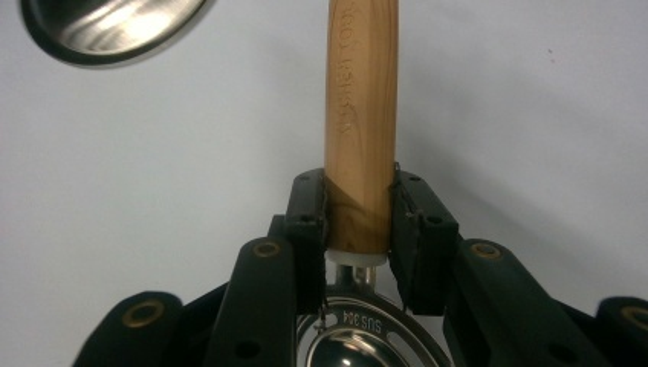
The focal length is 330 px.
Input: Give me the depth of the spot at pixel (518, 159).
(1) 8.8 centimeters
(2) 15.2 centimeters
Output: (2) 15.2 centimeters
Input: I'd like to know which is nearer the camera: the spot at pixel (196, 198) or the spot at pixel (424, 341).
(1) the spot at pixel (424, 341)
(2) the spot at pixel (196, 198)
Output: (1) the spot at pixel (424, 341)
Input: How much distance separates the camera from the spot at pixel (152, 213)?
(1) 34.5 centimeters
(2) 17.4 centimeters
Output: (2) 17.4 centimeters
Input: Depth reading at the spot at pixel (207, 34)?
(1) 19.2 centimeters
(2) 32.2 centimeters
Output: (1) 19.2 centimeters
